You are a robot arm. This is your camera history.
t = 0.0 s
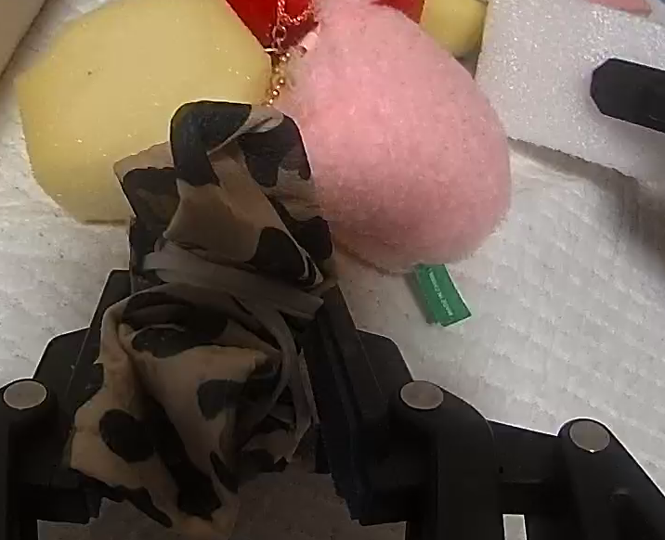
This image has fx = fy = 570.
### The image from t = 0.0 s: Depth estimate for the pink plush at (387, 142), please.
Approximately 12.3 centimetres.

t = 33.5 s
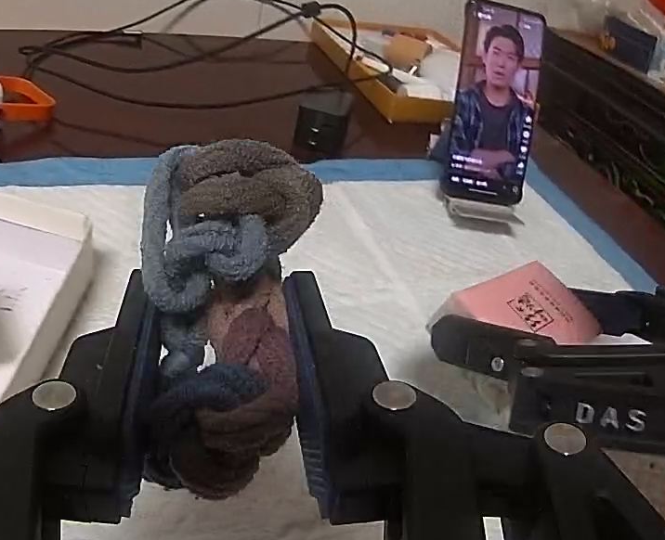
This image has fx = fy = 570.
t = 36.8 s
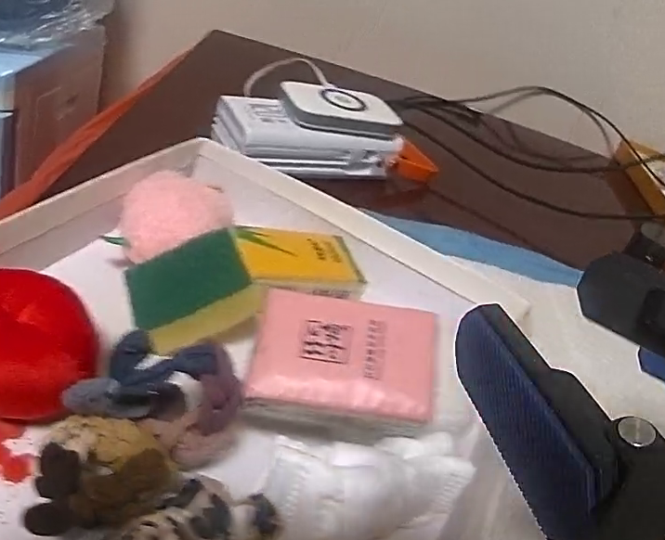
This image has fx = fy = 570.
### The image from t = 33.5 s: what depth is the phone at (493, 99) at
It's about 43.8 centimetres away.

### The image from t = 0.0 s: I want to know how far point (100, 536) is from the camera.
It's roughly 10.5 centimetres from the lens.

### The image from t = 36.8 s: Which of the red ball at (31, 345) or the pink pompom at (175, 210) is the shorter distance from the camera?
The red ball is closer to the camera.

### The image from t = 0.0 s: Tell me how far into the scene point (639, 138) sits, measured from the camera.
About 17.3 centimetres from the camera.

